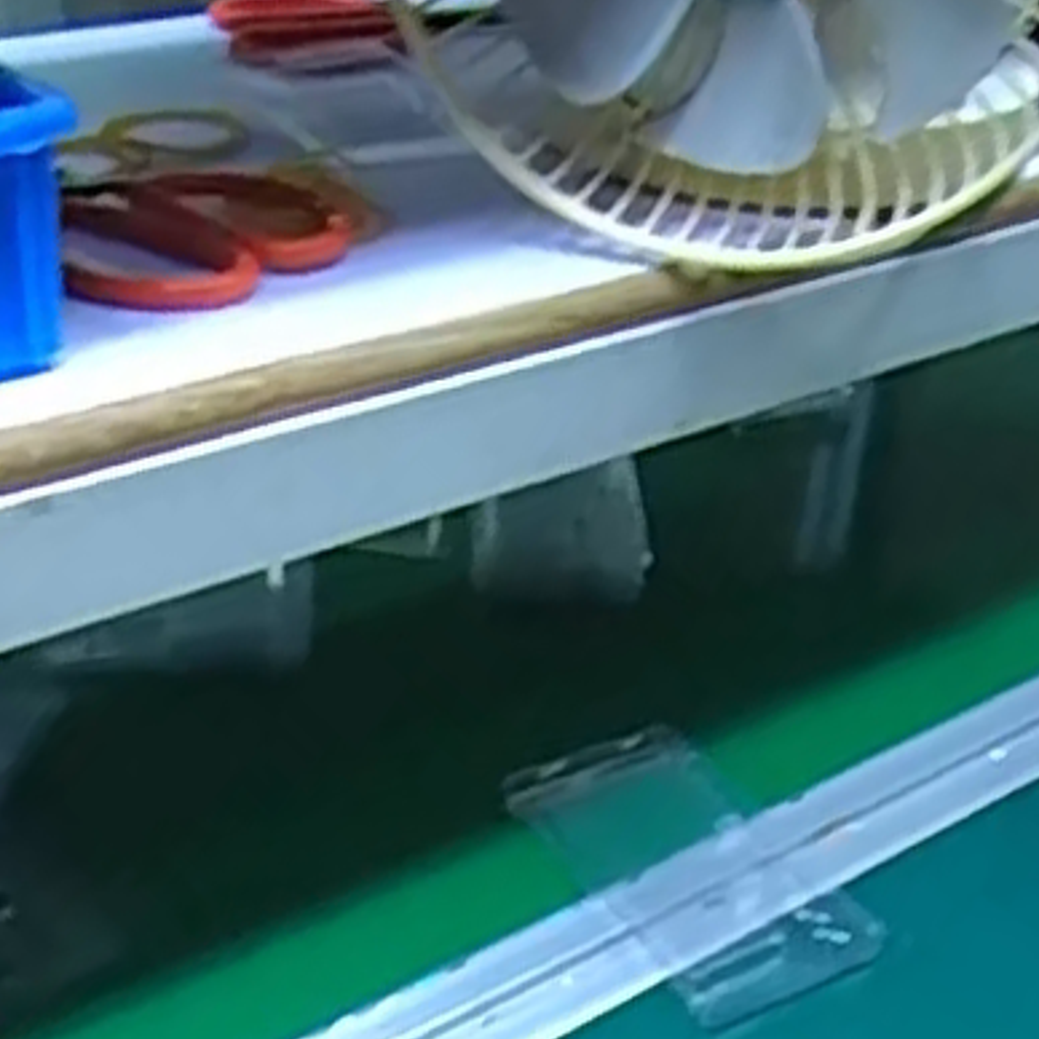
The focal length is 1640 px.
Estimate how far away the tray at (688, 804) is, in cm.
57.9
